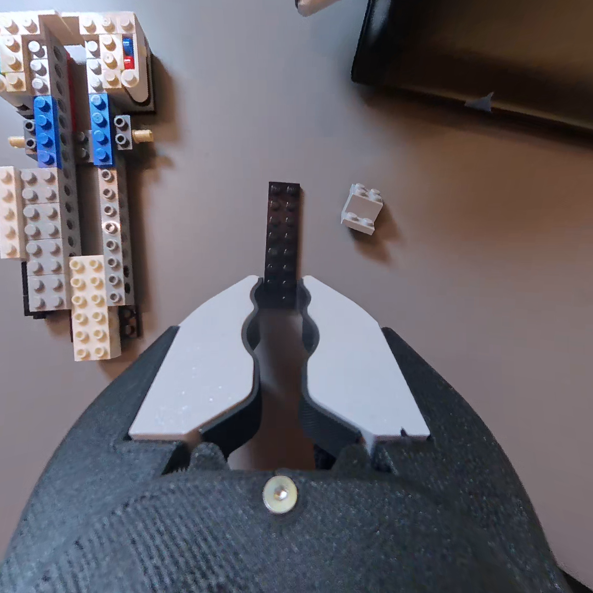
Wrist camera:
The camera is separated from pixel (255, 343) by 11 cm.
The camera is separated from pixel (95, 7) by 14 cm.
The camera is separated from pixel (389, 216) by 15 cm.
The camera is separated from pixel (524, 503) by 5 cm.
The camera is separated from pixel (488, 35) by 15 cm.
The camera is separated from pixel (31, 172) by 12 cm.
